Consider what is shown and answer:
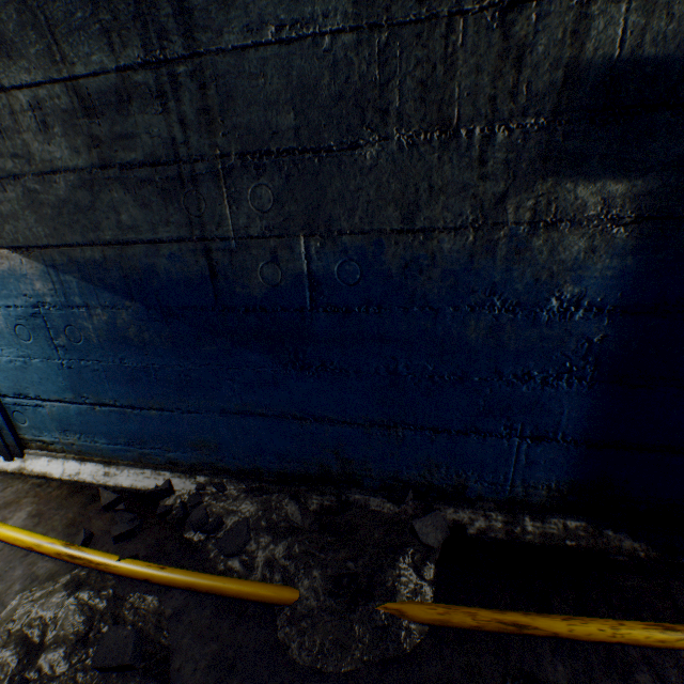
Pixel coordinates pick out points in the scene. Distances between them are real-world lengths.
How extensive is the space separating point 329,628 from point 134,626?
0.87m

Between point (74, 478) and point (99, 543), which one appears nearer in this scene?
point (99, 543)

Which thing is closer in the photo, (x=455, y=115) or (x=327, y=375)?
(x=455, y=115)

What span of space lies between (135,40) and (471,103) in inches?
50.9

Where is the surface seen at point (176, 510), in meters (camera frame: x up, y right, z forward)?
(-1.04, -1.02, 2.11)

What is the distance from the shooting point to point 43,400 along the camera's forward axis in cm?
228

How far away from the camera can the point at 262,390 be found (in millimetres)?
1873

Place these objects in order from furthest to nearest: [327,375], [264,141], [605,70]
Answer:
[327,375] → [264,141] → [605,70]

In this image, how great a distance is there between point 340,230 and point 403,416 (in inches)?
37.8

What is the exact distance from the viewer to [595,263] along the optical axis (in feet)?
4.29

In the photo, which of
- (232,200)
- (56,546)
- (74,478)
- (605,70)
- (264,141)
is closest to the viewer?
(605,70)

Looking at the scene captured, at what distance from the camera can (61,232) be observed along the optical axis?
175 cm

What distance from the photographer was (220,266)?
1.64 meters

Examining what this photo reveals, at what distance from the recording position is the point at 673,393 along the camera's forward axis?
4.70 ft

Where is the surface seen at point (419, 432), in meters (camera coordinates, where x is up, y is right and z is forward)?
(-0.47, 0.40, 1.77)

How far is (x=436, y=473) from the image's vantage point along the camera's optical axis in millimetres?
1847

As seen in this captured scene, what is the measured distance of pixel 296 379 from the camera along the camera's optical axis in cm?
180

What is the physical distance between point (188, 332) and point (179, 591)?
1284 millimetres

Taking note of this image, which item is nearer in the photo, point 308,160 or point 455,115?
point 455,115

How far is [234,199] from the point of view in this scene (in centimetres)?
150

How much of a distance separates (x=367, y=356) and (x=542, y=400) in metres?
0.82

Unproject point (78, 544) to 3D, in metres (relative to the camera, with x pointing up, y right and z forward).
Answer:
(-1.13, -1.46, 1.90)

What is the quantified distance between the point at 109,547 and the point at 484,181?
2.63 m
